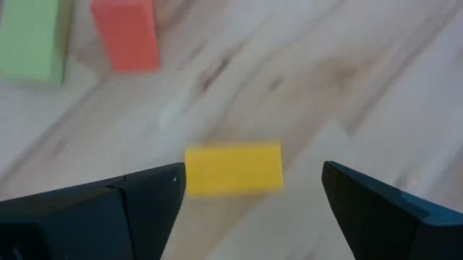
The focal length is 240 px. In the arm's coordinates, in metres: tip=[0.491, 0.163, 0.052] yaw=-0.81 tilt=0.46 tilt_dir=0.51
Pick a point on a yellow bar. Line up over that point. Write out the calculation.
Yellow bar: at (233, 167)
Where the gripper would land: (243, 168)
Gap right in the picture ≈ -0.006 m
Gap up in the picture ≈ 0.001 m
Picture right, in the arm's axes = (cos(yaw), sin(yaw)) = (cos(-0.81), sin(-0.81)) = (0.689, -0.724)
Picture up, in the arm's axes = (-sin(yaw), cos(yaw)) = (0.724, 0.689)
Move = gap right × picture right + gap up × picture up = -0.006 × (0.689, -0.724) + 0.001 × (0.724, 0.689) = (-0.003, 0.005) m
New position = tip + move = (0.491, 0.163) + (-0.003, 0.005) = (0.488, 0.168) m
Length of the move = √((-0.003)² + 0.005²) = 0.006 m
Lined up already (within 0.02 m)? 0.006 < 0.02, so yes
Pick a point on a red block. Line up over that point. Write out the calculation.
Red block: at (127, 34)
Where the gripper would land: (243, 168)
Gap right in the picture ≈ -0.071 m
Gap up in the picture ≈ 0.081 m
Picture right, in the arm's axes = (cos(yaw), sin(yaw)) = (cos(-0.81), sin(-0.81)) = (0.689, -0.724)
Picture up, in the arm's axes = (-sin(yaw), cos(yaw)) = (0.724, 0.689)
Move = gap right × picture right + gap up × picture up = -0.071 × (0.689, -0.724) + 0.081 × (0.724, 0.689) = (0.010, 0.107) m
New position = tip + move = (0.491, 0.163) + (0.010, 0.107) = (0.501, 0.270) m
Length of the move = √(0.010² + 0.107²) = 0.107 m
Lined up already (within 0.02 m)? 0.107 ≥ 0.02, so no
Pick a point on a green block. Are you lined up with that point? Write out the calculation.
Green block: at (32, 36)
Where the gripper would land: (243, 168)
Gap right in the picture ≈ -0.124 m
Gap up in the picture ≈ 0.078 m
Picture right, in the arm's axes = (cos(yaw), sin(yaw)) = (cos(-0.81), sin(-0.81)) = (0.689, -0.724)
Picture up, in the arm's axes = (-sin(yaw), cos(yaw)) = (0.724, 0.689)
Move = gap right × picture right + gap up × picture up = -0.124 × (0.689, -0.724) + 0.078 × (0.724, 0.689) = (-0.029, 0.144) m
New position = tip + move = (0.491, 0.163) + (-0.029, 0.144) = (0.462, 0.307) m
Length of the move = √((-0.029)² + 0.144²) = 0.147 m
Lined up (within 0.02 m)? 0.147 ≥ 0.02, so no
